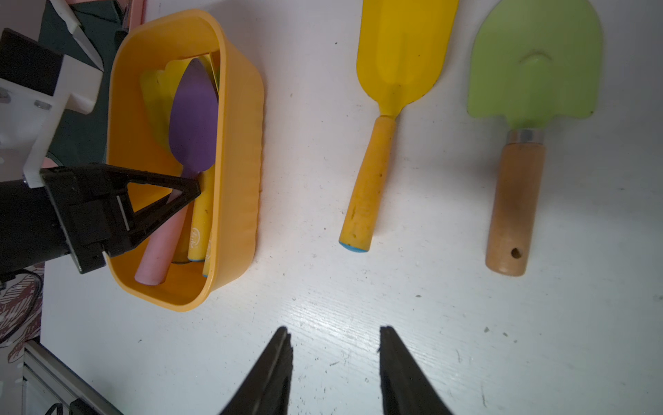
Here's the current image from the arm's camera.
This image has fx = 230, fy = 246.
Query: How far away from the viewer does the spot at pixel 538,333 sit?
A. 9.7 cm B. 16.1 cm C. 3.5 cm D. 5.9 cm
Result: B
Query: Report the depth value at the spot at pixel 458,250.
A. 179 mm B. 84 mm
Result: A
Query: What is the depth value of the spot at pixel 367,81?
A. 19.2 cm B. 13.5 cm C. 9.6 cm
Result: A
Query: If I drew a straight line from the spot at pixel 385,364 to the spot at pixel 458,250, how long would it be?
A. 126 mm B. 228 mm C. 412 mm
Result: A
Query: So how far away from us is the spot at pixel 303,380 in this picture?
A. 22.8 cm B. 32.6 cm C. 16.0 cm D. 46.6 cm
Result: A
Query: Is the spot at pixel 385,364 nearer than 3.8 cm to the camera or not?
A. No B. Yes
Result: A
